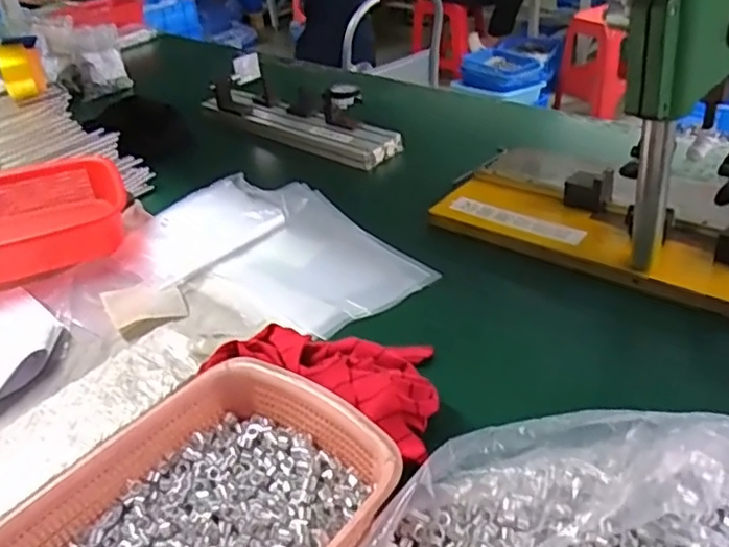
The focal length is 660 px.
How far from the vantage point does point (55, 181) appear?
3.774 feet

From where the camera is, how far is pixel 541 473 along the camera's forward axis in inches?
20.76

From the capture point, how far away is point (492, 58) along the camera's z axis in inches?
108.34

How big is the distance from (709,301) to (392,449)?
43.0 centimetres

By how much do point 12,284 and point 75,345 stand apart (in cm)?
19.2

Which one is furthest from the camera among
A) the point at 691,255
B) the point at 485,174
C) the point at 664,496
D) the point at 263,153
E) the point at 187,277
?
the point at 263,153

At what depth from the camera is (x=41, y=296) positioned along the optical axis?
87.4 centimetres

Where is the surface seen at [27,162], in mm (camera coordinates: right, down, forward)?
(-568, -188, 1113)

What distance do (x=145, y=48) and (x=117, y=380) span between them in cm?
146.8

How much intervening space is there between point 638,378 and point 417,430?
0.34m

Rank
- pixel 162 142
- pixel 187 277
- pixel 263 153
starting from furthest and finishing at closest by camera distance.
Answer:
pixel 263 153
pixel 162 142
pixel 187 277

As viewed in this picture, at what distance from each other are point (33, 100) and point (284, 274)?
0.64 metres

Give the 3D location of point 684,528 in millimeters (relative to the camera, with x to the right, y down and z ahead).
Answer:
(236, 189, 487)

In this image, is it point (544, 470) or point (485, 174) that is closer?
point (544, 470)

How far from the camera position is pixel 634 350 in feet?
2.62

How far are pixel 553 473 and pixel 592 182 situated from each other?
451 mm

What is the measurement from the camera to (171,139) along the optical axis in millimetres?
1220

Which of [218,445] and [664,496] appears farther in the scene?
[218,445]

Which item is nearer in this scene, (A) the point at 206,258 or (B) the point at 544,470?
(B) the point at 544,470

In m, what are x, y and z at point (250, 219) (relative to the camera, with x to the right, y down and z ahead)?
(-0.165, -0.077, 0.950)

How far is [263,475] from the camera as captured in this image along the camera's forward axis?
56.2 cm

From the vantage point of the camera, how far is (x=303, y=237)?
930mm

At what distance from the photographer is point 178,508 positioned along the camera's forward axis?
534 mm
